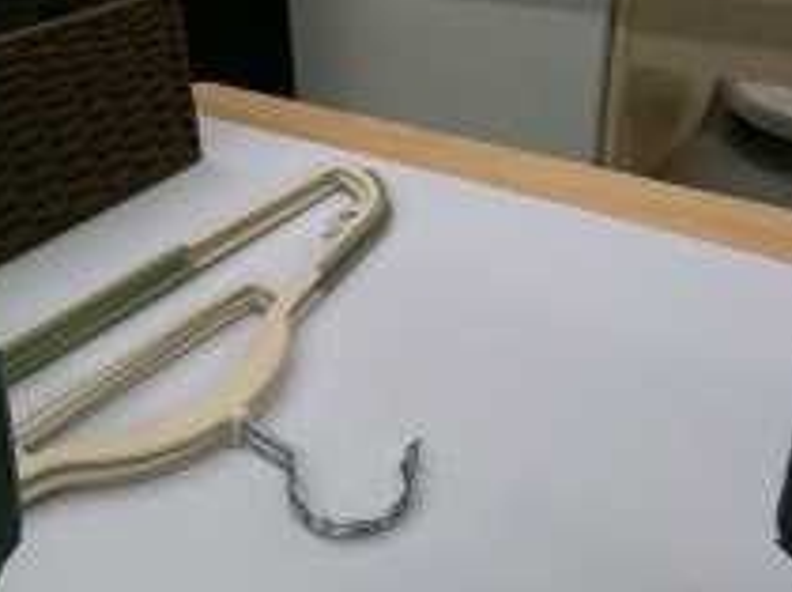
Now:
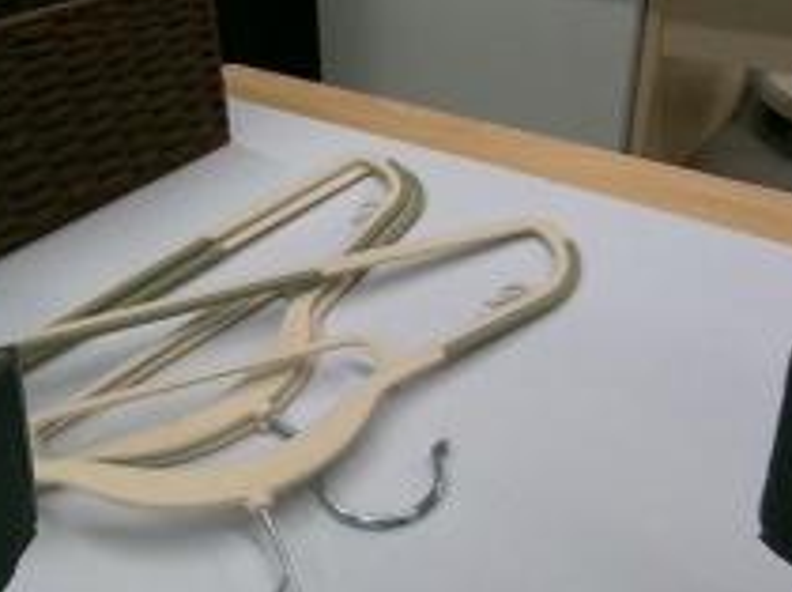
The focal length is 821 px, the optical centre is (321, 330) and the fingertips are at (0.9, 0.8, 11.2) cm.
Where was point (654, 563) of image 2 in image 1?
[623, 565]
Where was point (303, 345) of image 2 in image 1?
[278, 352]
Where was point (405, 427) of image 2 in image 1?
[377, 432]
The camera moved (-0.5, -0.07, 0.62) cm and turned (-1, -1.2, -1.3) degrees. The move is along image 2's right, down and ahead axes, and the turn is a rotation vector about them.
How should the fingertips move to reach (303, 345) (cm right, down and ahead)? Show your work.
Same point in image 1: (278, 352)
Lens distortion: small
Without the rotation = (278, 352) rotated by (1, 1.2, 1.3) degrees = (295, 337)
Disparity in x = 295 - 303 = -8 px, too small to triangulate
Depth ≈ 36.9 cm
Right of the camera = (x - centre x) · depth / focal length = (303 - 321) · 36.9 / 821 = -0.8 cm
Down from the camera = (y - centre y) · depth / focal length = (345 - 330) · 36.9 / 821 = 0.7 cm
Offset = (right, down, depth) - fingertips = (-0.8, 0.7, 36.9) - (0.9, 0.8, 11.2) = (-1.7, -0.1, 25.7) cm
If I closed now, would that point be between the fingertips? no
